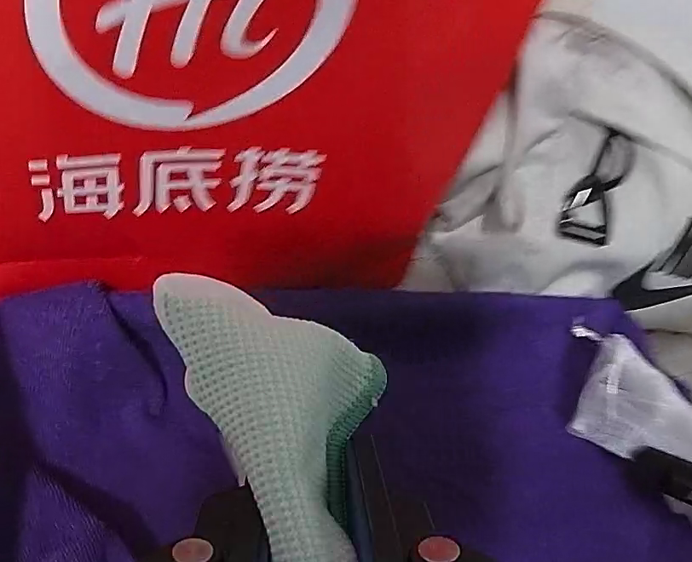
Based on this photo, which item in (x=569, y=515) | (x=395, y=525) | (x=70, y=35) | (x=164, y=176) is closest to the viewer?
(x=395, y=525)

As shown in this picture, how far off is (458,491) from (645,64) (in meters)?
0.238

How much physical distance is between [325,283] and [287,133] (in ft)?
0.282

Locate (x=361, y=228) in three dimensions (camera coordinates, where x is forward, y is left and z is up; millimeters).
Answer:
(209, -6, 21)

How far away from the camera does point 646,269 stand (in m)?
0.276

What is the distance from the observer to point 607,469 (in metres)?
0.251

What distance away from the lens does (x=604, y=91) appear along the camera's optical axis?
236 mm

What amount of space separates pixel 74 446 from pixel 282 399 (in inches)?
4.96

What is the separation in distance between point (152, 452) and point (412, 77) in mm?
166

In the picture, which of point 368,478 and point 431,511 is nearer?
point 368,478

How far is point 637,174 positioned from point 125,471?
287mm

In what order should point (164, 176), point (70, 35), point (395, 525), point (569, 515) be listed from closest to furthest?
point (395, 525)
point (70, 35)
point (164, 176)
point (569, 515)

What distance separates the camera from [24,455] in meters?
0.159

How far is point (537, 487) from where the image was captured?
23.2cm

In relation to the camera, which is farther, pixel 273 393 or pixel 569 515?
pixel 569 515

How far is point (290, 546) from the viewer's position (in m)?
0.077

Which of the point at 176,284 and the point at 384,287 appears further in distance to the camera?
the point at 384,287

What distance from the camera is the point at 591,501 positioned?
235 millimetres

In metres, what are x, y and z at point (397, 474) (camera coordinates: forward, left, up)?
(0.215, -0.023, -0.083)

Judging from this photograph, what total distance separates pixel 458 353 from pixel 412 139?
12.0cm

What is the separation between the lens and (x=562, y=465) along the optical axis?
0.244 m

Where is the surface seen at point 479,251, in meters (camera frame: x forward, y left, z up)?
(0.287, -0.075, 0.017)

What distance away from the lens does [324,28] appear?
13.3 cm
